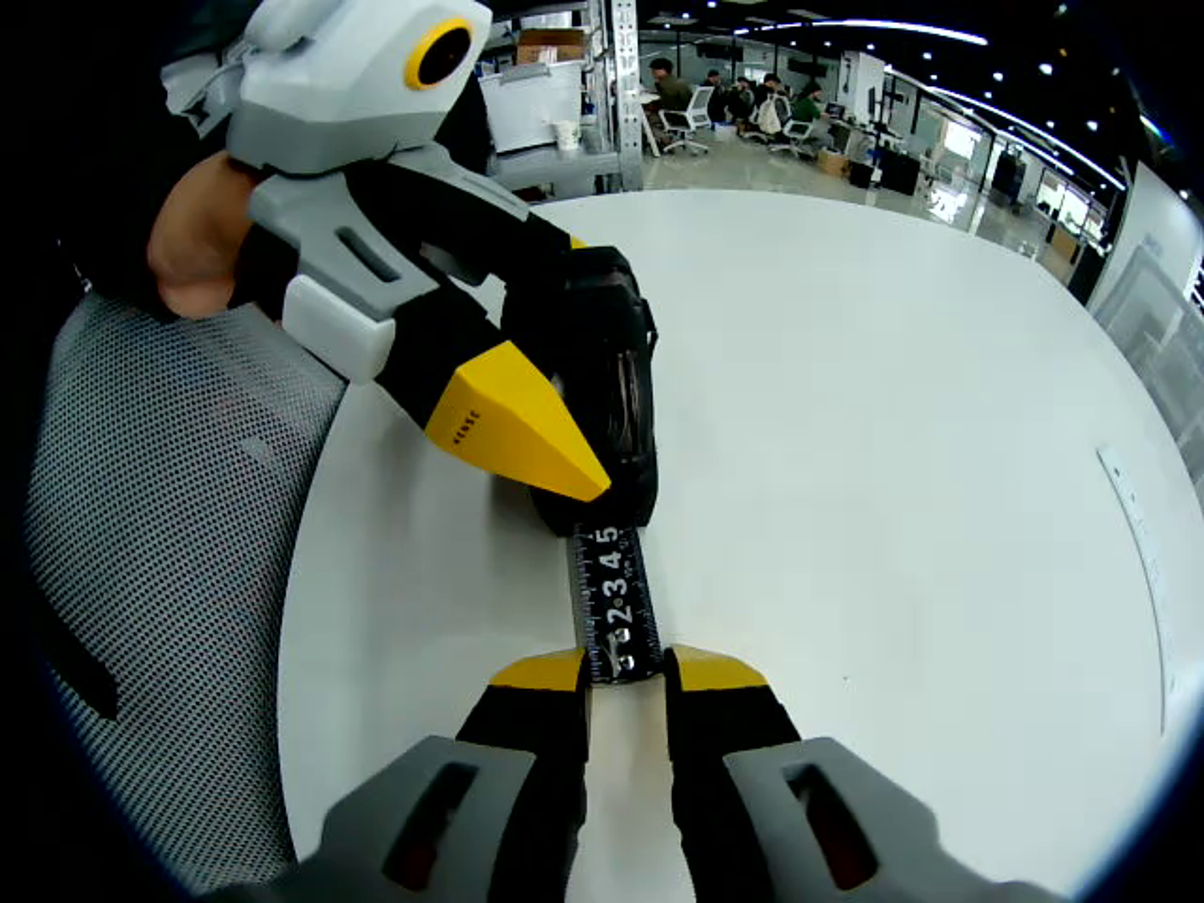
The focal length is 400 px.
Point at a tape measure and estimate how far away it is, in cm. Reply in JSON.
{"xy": [608, 574], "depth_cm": 12.6}
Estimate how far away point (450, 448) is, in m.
0.096
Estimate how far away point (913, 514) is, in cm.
14.3
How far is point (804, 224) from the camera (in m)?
0.328
